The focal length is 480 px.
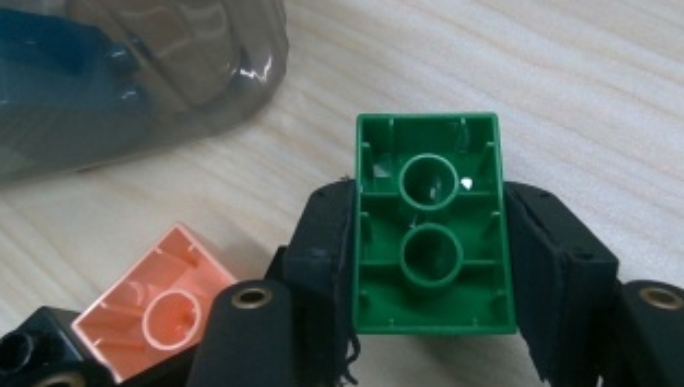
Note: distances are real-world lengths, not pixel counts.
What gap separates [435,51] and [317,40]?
39 mm

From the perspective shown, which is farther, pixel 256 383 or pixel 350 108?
pixel 350 108

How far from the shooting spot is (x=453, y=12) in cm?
15.4

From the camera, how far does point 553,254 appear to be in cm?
7.0

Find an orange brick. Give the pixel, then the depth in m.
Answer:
[156, 309], 0.106 m

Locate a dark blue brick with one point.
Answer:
(36,75)

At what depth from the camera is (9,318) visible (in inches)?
5.56

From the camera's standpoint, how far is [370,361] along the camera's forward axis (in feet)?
0.392

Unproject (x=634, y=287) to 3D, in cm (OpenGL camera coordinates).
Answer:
(4.3, -1.4, -6.6)

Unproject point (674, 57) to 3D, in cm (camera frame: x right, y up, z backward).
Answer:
(10.1, 4.1, -13.4)

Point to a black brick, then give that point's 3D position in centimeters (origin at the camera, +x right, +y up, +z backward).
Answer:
(7, 357), at (-7.4, -3.7, -11.4)

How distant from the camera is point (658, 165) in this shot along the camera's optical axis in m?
0.124

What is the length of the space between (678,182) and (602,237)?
0.090ft

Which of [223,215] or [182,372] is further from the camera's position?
[223,215]

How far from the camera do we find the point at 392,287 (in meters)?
0.091

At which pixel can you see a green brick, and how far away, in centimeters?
(429, 239), 9.2 centimeters

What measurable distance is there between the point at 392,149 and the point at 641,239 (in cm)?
7.2

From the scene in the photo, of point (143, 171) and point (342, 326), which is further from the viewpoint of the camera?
point (143, 171)

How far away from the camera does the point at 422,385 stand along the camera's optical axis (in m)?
0.115

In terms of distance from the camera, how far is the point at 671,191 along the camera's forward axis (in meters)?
0.120
